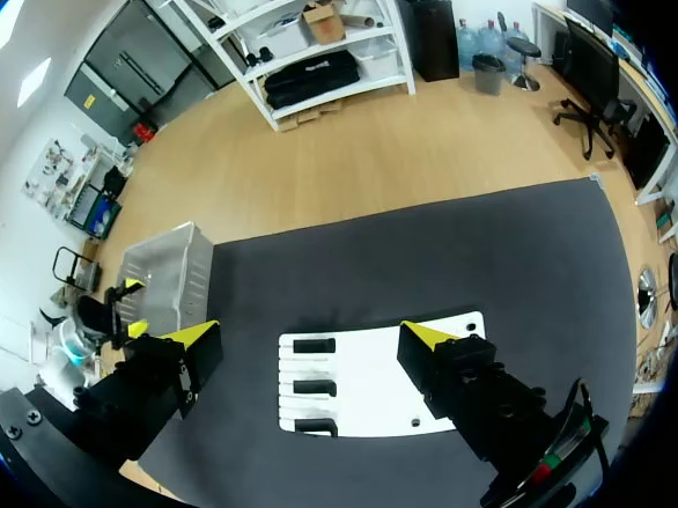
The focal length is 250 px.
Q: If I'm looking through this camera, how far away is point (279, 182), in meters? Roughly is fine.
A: 1.55 m
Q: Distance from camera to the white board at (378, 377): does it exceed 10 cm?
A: yes
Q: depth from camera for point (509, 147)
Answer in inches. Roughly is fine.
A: 44 in
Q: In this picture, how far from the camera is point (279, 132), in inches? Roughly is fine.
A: 70 in
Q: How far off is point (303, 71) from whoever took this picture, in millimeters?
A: 1479 mm
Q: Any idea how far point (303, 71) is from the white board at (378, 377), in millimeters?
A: 1981 mm
